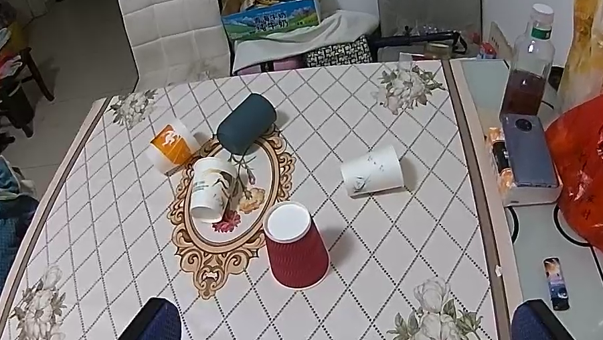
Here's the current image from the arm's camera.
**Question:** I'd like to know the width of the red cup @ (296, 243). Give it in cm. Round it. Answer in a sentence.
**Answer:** The red cup @ (296, 243) is approximately 7 centimetres in width.

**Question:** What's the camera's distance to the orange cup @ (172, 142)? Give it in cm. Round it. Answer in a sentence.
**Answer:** In camera coordinates, the orange cup @ (172, 142) has a depth of 71 centimetres.

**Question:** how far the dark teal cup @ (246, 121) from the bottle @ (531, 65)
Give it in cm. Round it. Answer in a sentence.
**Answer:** From the dark teal cup @ (246, 121) to the bottle @ (531, 65) it is 50 centimetres.

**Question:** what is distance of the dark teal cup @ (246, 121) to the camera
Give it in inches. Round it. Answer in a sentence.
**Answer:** In camera coordinates, the dark teal cup @ (246, 121) has a depth of 29 inches.

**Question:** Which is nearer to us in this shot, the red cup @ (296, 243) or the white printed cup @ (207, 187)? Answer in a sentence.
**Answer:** In the depth comparison of the red cup @ (296, 243) and the white printed cup @ (207, 187), the closer one is the red cup.

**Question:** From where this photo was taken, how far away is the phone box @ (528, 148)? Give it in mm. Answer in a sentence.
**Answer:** The phone box @ (528, 148) appears at a camera distance of 614 millimetres.

